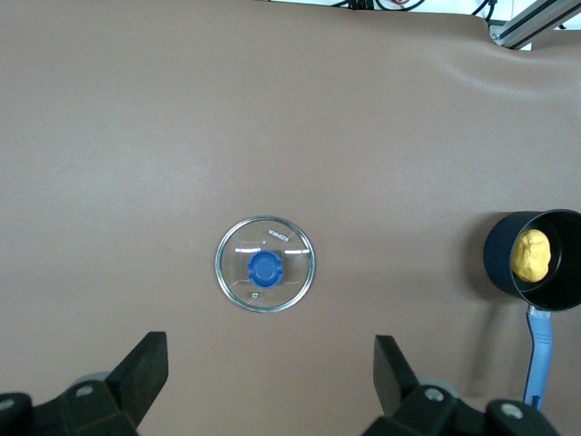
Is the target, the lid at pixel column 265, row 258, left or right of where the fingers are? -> left
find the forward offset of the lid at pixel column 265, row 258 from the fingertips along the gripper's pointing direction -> 15.9 in
